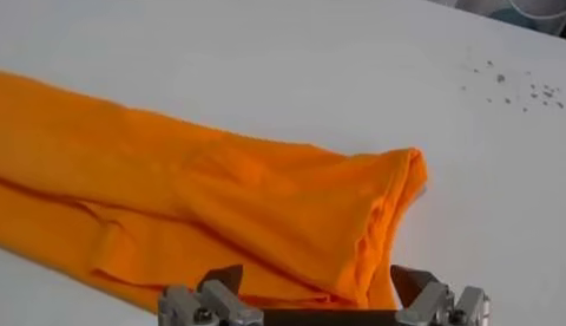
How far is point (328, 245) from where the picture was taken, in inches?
10.4 in
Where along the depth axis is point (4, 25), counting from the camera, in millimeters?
450 mm
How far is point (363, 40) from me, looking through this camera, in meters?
0.483 m
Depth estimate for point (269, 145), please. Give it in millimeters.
339 mm
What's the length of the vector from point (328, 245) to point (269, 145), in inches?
4.4 in
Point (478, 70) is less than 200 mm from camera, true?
No
